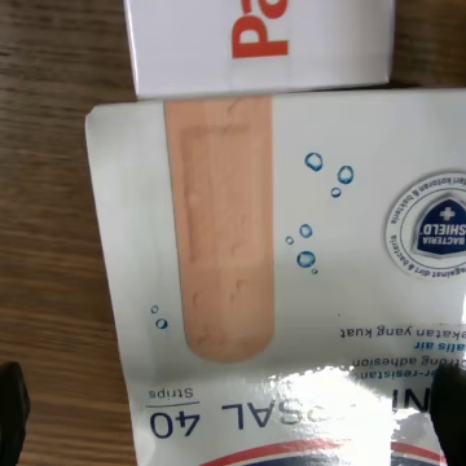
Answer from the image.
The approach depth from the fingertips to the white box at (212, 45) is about 1.9 cm.
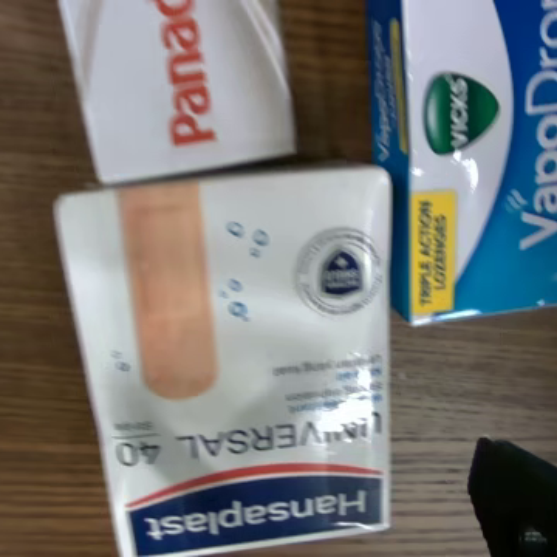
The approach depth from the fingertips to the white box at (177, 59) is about 6.3 cm.
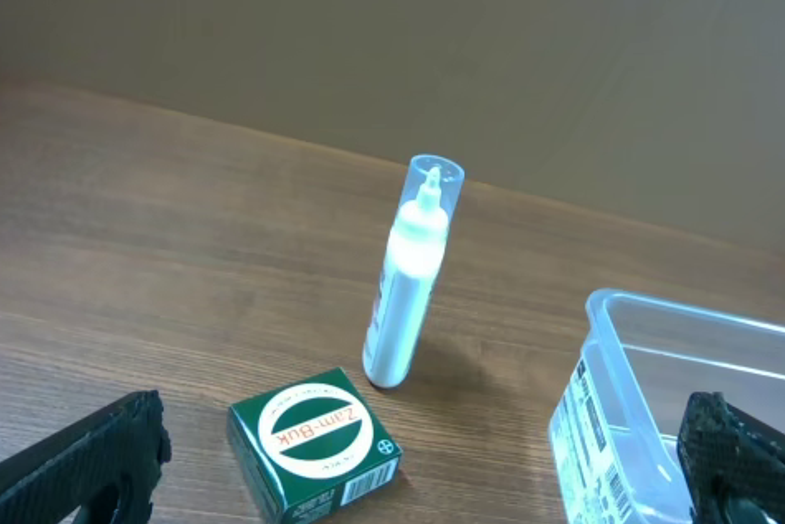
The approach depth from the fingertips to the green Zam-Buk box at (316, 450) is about 11.1 cm.
